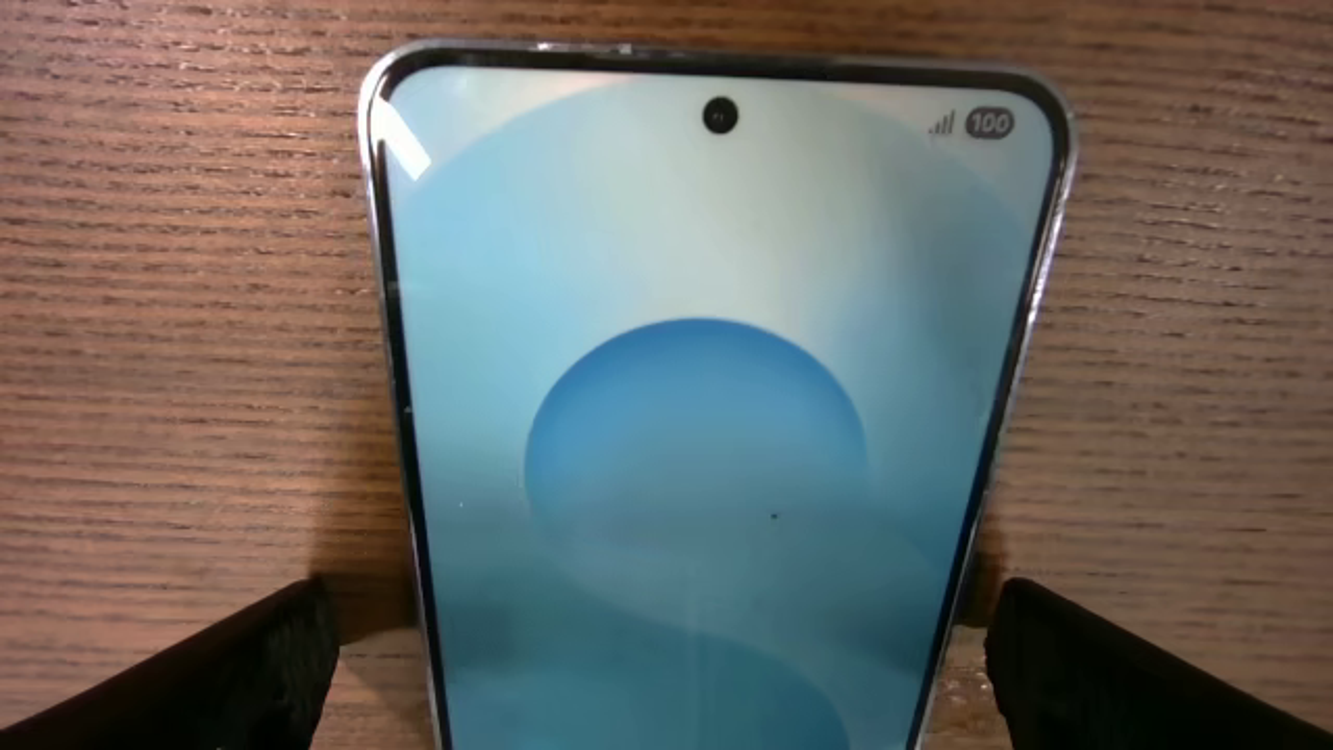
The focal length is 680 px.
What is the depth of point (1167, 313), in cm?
8.7
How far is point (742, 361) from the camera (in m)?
0.079
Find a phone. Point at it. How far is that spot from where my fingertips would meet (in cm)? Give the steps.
Where the fingertips would meet: pixel (661, 615), depth: about 9.5 cm
Phone: pixel (715, 246), depth: about 7.4 cm
Ahead = object depth - fingertip depth = 7.4 - 9.5 = -2.1 cm
Right of the fingertips: about 0.6 cm
Down from the fingertips: about -4.8 cm
Straight-line distance = sqrt(ahead^2 + right^2 + down^2) = sqrt((-2.1)^2 + 0.6^2 + (-4.8)^2) = 5.3 cm
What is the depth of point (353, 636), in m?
0.102
